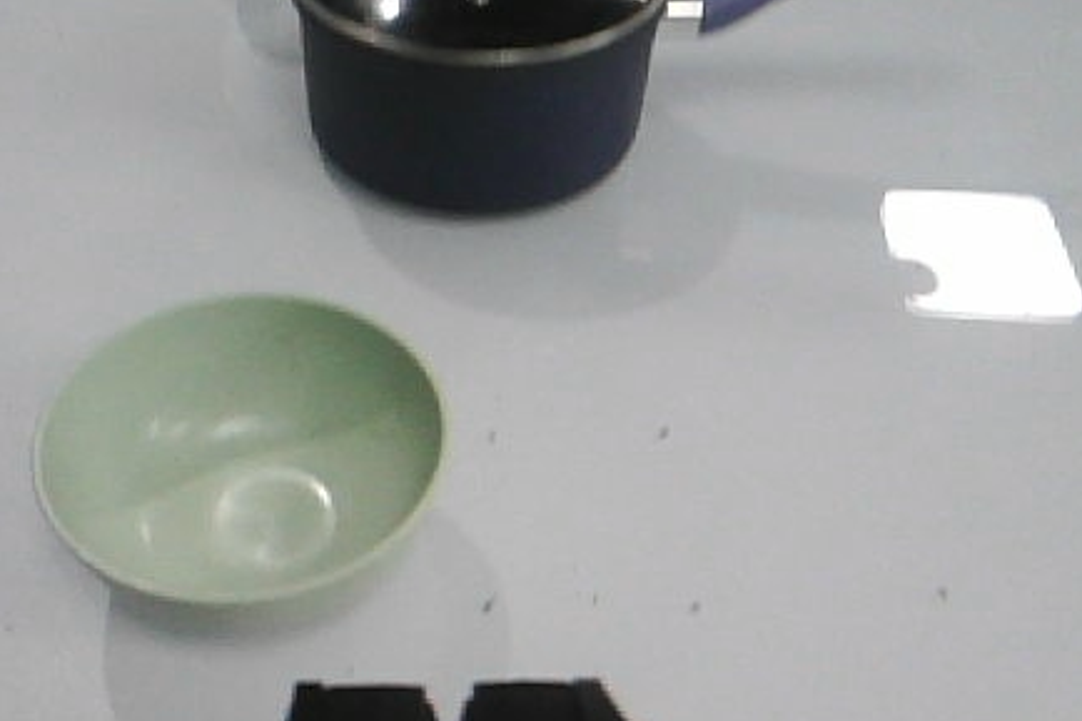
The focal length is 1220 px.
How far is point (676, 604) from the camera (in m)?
0.430
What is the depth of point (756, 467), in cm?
47.0
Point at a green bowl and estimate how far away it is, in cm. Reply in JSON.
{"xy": [248, 445], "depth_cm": 47.6}
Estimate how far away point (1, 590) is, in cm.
43.0
